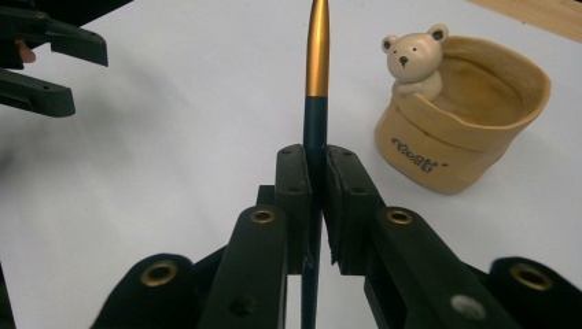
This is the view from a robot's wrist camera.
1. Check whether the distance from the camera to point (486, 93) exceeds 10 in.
No
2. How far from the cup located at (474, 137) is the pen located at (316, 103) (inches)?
~4.5 in
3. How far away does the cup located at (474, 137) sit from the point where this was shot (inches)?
~6.2 in
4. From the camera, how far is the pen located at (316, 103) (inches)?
~3.4 in
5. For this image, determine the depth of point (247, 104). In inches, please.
~11.2 in
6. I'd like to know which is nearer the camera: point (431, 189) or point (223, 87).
Point (431, 189)
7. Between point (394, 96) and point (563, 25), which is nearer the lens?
Point (394, 96)
